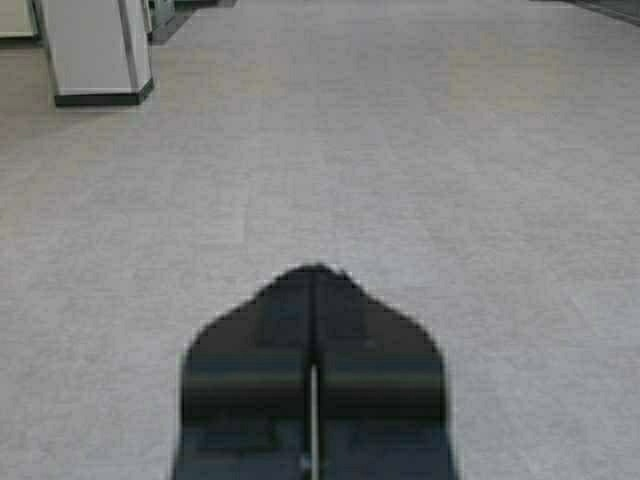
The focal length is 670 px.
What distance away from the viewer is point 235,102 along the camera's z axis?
4.22 metres

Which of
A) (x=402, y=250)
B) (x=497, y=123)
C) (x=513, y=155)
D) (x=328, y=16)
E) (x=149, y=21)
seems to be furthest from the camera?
(x=328, y=16)

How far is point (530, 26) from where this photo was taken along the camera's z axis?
262.38 inches

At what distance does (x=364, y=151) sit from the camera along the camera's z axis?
132.15 inches

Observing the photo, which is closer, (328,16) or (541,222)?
(541,222)

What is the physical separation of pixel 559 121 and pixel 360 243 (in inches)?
76.54

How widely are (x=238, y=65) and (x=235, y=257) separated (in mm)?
3215

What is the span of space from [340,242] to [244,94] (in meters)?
2.27

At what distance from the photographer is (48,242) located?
249.8 centimetres

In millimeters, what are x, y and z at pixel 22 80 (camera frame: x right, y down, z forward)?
(-2180, -1309, 4867)

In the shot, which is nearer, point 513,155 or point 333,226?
point 333,226

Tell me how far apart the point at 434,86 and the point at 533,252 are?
246.2cm

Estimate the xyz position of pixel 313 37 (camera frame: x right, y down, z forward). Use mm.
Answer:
(-81, -2089, 6266)

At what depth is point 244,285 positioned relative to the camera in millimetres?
2182

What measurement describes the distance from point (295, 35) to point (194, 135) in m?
3.15

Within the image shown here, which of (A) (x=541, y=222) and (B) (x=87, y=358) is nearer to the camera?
(B) (x=87, y=358)

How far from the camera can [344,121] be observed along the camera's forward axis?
3828mm

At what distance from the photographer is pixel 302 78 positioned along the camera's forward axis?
478.1 centimetres

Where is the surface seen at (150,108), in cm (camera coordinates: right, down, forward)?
(-106.0, -93.8, 413.2)

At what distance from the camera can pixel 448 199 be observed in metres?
2.79

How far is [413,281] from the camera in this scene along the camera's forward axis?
218.4cm

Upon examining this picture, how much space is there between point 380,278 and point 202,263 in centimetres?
62.3

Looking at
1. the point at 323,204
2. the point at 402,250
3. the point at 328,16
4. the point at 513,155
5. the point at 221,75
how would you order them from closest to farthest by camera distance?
the point at 402,250 < the point at 323,204 < the point at 513,155 < the point at 221,75 < the point at 328,16
